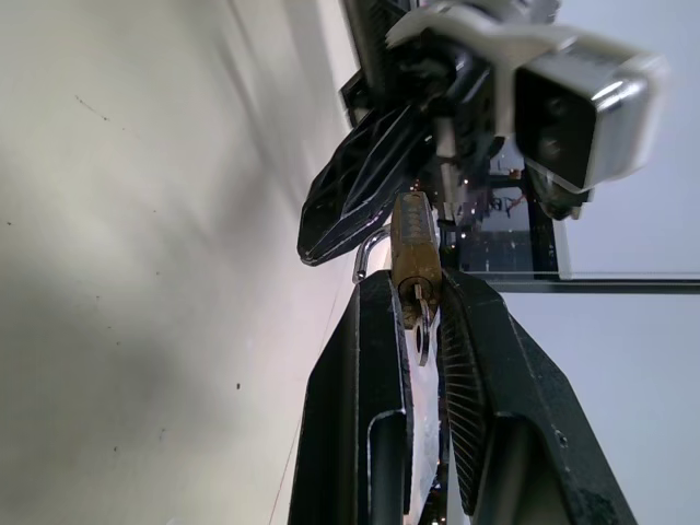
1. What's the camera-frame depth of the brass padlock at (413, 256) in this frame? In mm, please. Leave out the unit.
97
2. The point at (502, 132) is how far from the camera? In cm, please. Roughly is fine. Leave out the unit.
15
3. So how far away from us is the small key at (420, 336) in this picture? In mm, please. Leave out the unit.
96
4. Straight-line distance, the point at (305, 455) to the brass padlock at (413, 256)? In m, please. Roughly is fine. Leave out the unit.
0.05
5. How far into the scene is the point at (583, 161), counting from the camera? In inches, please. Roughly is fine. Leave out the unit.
5
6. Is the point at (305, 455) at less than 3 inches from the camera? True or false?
true
